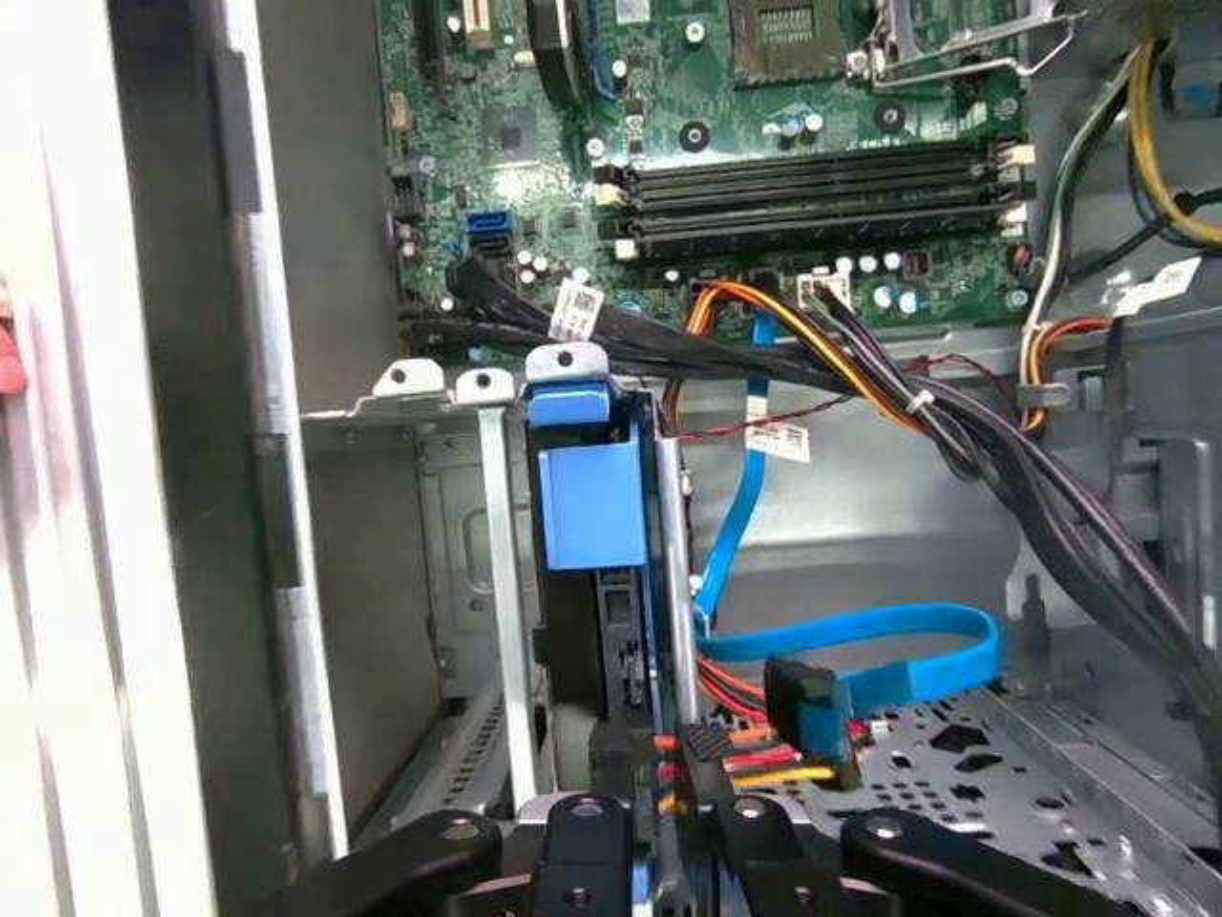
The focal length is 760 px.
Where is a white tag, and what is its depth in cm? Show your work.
Position in the image: (1173, 281)
Endpoints: (1118, 302), (1196, 270)
Size in pixels = √((1196 - 1118)² + (302 - 270)²) = 84 px
True size ≈ 2.5 cm
Distance from the camera = focal length × true size / size in pixels = 760 × 2.5 / 84 = 22.6 cm
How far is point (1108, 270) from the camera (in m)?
0.297
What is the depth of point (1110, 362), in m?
0.230
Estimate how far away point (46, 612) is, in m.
0.340
